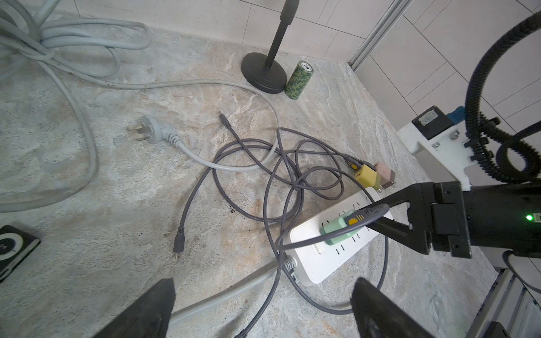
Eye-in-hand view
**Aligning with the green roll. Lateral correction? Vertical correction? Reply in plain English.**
Aligning the claw with the green roll in the end effector's frame takes 0.086 meters to the right and 0.094 meters up.

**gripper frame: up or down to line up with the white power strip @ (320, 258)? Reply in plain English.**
For pointing at the white power strip @ (320, 258), the required vertical shift in gripper coordinates is down.

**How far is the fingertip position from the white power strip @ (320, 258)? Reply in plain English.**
Distance from the claw tips to the white power strip @ (320, 258) is estimated at 0.183 meters.

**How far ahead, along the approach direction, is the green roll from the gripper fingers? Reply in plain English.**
Moving straight along its axis, the tool tip reaches the level of the green roll after 0.386 meters.

